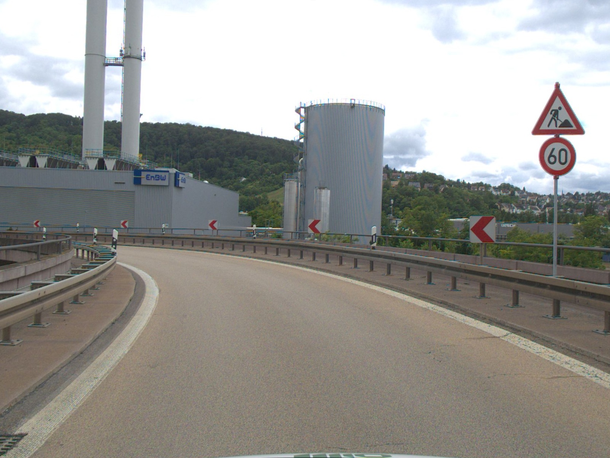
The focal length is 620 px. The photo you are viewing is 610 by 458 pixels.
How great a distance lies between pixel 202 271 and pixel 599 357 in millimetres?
15677

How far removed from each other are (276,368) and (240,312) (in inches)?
170

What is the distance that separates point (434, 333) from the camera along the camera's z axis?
8.59 m

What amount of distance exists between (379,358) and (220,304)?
5.75 meters

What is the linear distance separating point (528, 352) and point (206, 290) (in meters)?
9.20

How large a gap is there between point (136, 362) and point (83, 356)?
80 cm

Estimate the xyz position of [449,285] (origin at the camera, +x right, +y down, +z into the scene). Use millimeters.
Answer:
(3336, 1249, 14174)

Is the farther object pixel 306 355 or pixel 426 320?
pixel 426 320

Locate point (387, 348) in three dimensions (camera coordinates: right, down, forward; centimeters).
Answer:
(103, 143, 773)

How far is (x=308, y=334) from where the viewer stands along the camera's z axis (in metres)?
8.80

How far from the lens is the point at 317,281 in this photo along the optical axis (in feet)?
54.9

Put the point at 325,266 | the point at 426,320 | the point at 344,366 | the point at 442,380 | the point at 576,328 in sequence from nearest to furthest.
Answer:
the point at 442,380 → the point at 344,366 → the point at 576,328 → the point at 426,320 → the point at 325,266

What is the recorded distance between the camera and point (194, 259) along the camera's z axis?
2748 cm

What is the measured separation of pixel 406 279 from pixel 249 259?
38.8 feet

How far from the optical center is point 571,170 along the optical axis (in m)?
9.60

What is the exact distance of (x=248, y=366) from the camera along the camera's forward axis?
6858 millimetres

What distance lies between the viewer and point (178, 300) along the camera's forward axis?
1298cm

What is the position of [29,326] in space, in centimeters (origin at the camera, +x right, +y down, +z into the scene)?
(-383, 130, 862)

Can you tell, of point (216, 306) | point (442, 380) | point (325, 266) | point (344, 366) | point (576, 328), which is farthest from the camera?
point (325, 266)

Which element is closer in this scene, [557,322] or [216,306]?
[557,322]

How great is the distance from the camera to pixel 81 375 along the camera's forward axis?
6.60 m

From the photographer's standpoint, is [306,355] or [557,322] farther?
[557,322]

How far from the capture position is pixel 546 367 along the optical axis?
6538mm
